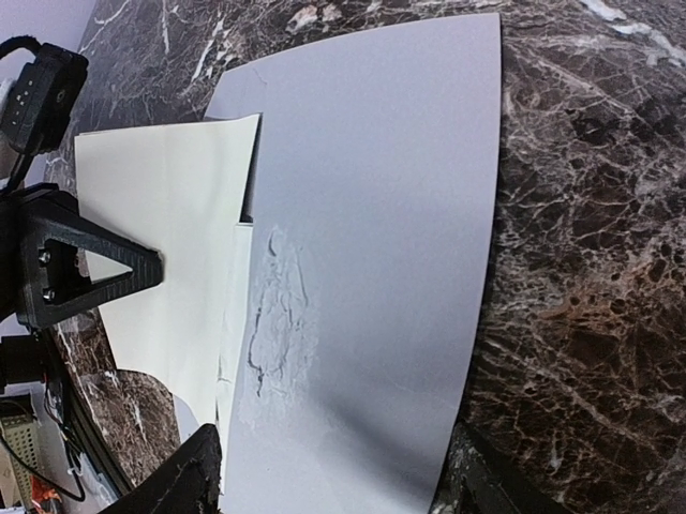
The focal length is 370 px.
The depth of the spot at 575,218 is 3.1 in.
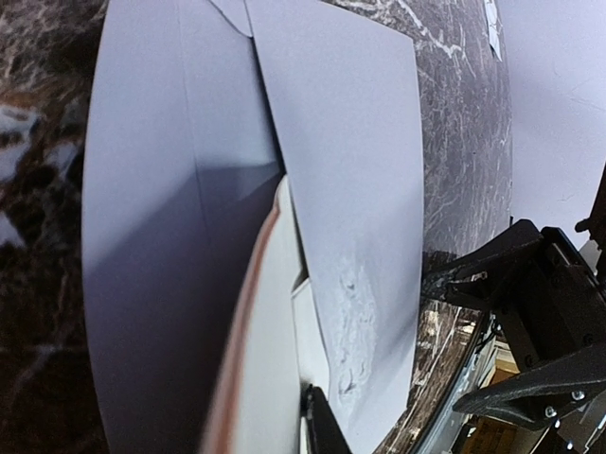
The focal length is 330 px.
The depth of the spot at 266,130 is 2.9 in.
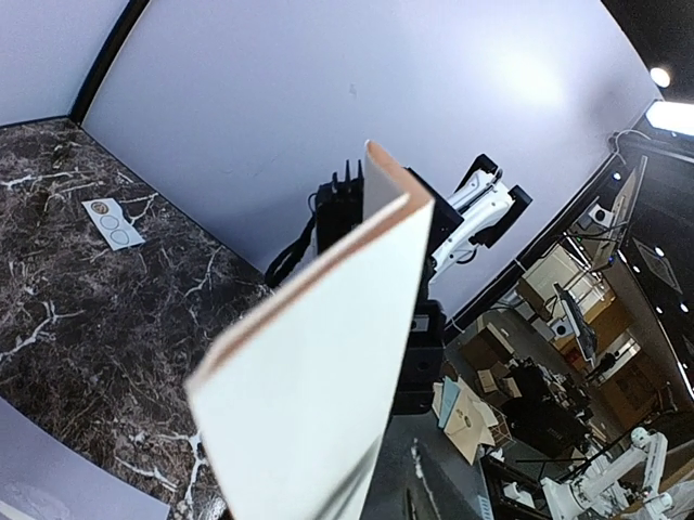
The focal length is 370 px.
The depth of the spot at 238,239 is 31.0 in.
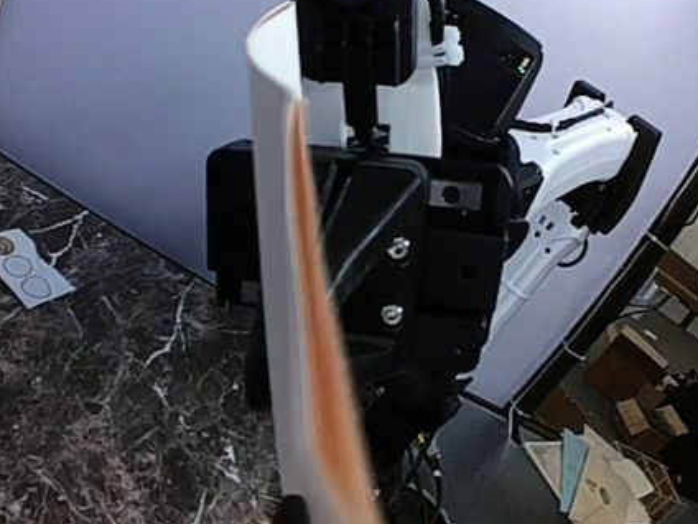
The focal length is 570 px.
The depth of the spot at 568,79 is 25.8 in.
